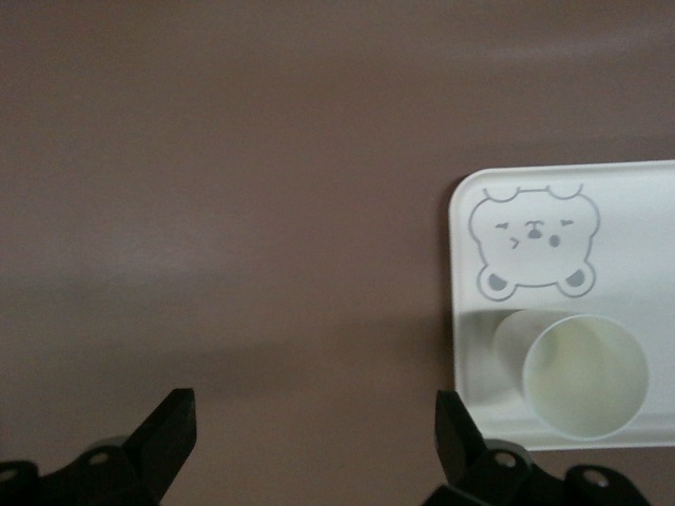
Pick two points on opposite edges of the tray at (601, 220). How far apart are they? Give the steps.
Physical span ≈ 22.3 cm
Edges: (561, 166), (570, 448)
Span in pixels = √((570 - 561)² + (448 - 166)²) = 282 px
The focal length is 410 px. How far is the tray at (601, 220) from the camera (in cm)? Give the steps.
Depth = focal length · physical span / span in pixels = 410 · 22.3 / 282 = 32.4 cm
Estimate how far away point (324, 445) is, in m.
0.333
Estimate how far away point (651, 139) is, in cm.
32.1
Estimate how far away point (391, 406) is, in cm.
33.1
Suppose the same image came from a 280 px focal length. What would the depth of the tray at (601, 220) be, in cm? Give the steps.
Depth = focal length · physical span / span in pixels = 280 · 22.3 / 282 = 22.1 cm
